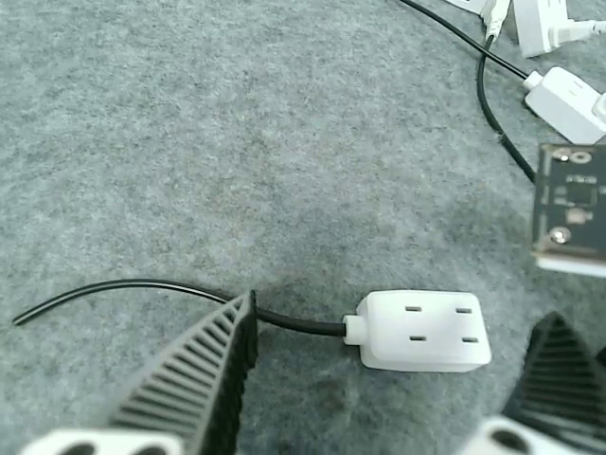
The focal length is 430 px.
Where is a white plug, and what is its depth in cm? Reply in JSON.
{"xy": [404, 331], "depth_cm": 16.8}
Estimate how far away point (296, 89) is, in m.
0.247
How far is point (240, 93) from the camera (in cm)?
23.7
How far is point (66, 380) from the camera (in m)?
0.154
